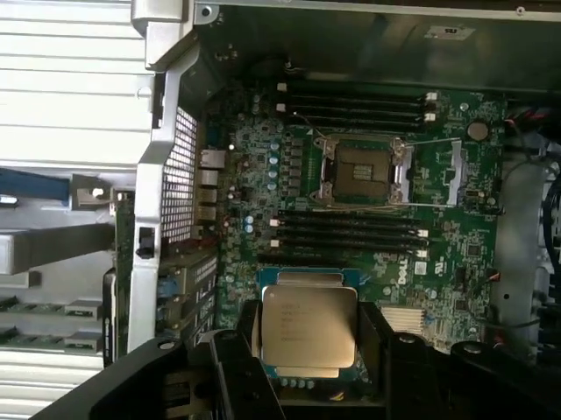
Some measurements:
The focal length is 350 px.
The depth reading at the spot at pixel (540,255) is 36.6 cm.
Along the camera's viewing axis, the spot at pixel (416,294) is 36.0 cm out.
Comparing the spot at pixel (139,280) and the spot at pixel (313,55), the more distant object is the spot at pixel (313,55).
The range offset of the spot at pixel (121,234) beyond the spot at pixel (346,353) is 17.9 cm.
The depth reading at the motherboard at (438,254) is 35.9 cm.
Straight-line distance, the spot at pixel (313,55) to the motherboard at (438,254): 23.4 cm.
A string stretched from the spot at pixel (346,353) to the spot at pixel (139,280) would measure 14.0 cm.
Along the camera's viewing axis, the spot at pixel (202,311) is 32.1 cm out.
